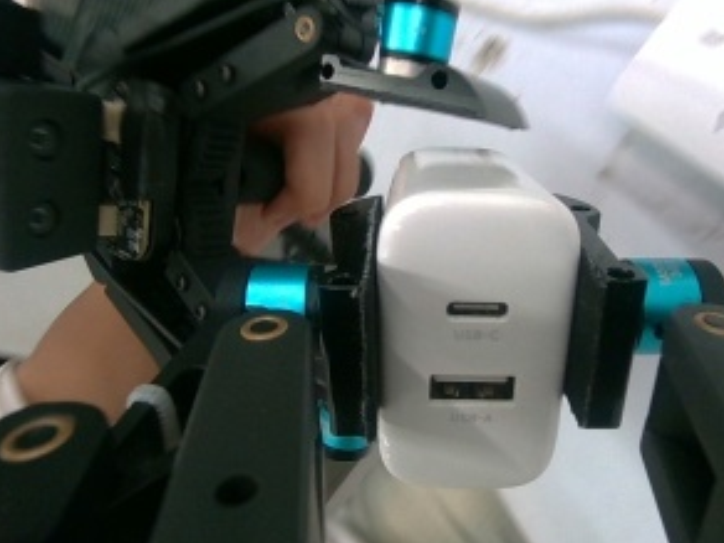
In this image, the depth of the surface at (x=454, y=531) is roughly 0.433 metres.
In this photo, of the surface at (x=293, y=135) and the surface at (x=162, y=445), the one closer to the camera is the surface at (x=162, y=445).
From the lens, the white charger at pixel (x=474, y=318) is about 0.087 metres away.
The depth of the surface at (x=469, y=333) is 0.088 metres.
In the real scene, the surface at (x=469, y=333) and the white charger at pixel (x=474, y=318) are separated by 0.003 metres, point to point.
From where the picture was taken, the surface at (x=23, y=261) is about 0.143 metres away.
